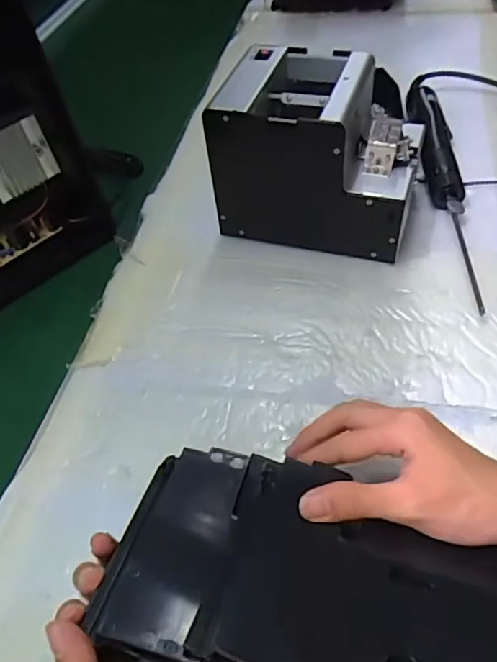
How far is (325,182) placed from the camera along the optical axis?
46.4 centimetres

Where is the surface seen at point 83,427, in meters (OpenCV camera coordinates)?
(-0.130, 0.076, 0.421)

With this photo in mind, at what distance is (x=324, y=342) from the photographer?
1.496ft

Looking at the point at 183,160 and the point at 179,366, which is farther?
the point at 183,160

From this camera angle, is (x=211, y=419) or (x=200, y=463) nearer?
(x=200, y=463)

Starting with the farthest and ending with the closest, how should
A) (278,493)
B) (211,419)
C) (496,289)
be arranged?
(496,289), (211,419), (278,493)

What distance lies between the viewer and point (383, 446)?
0.31 metres

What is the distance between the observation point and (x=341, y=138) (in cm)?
42.8

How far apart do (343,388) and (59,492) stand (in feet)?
0.74

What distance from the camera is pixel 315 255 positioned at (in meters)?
0.53

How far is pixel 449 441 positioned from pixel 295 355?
17.0cm

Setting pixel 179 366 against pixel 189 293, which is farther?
pixel 189 293

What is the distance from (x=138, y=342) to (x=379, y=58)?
2.180ft

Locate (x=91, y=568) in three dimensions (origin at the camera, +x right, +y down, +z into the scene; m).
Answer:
(-0.082, 0.124, 0.277)

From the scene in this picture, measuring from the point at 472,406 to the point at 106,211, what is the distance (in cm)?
42.7

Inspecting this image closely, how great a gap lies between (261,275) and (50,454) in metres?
0.25

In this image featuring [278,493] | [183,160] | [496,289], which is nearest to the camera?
[278,493]

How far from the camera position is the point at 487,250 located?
1.669 feet

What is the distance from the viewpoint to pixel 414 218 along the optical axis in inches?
21.27

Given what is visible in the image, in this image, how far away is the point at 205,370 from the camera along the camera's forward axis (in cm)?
44.9

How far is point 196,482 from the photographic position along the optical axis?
318 mm

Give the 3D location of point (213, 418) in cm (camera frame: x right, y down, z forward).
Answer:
(-2.7, 6.9, 41.9)

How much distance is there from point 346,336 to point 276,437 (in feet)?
0.37
